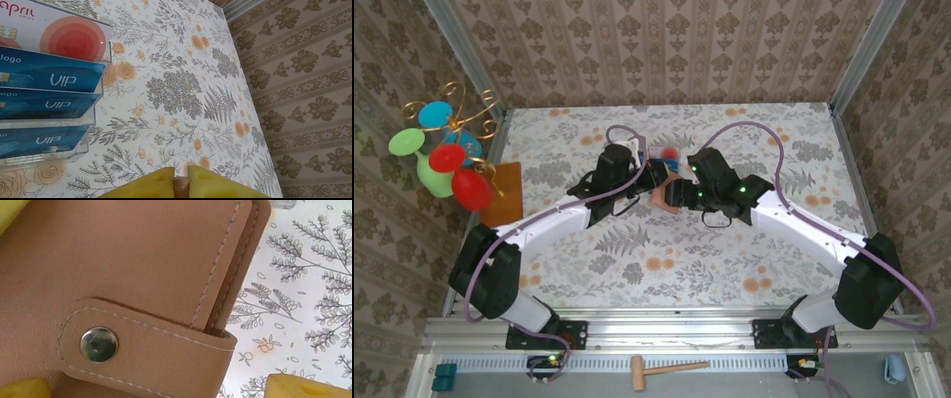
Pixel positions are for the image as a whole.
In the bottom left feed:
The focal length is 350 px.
Question: how to center the jaws on the round metal stud at pixel (x=99, y=343)? left or right, up or down, how much
(in cm) Roughly is fine.
Answer: 1 left; 2 up

